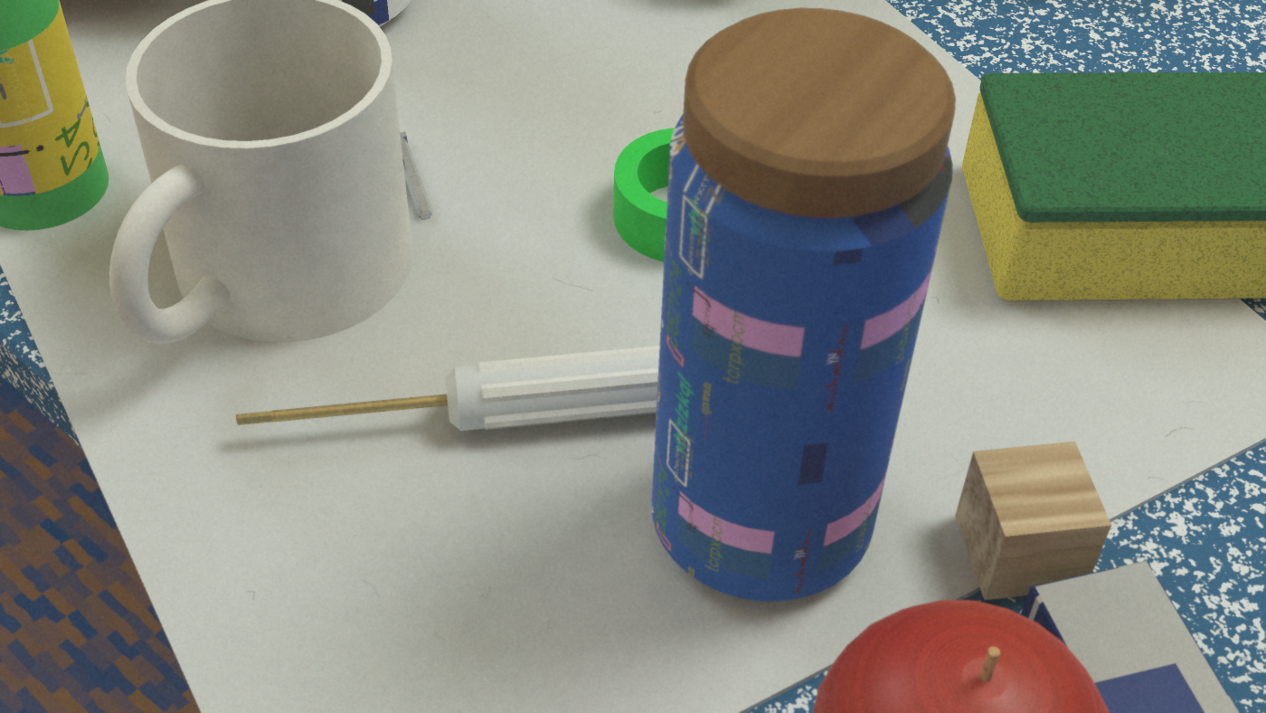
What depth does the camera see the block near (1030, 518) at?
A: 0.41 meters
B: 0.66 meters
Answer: A: 0.41 meters
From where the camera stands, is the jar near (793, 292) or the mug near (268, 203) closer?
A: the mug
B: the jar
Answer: B: the jar
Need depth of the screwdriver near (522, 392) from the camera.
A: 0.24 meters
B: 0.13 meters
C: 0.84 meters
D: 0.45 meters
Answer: D: 0.45 meters
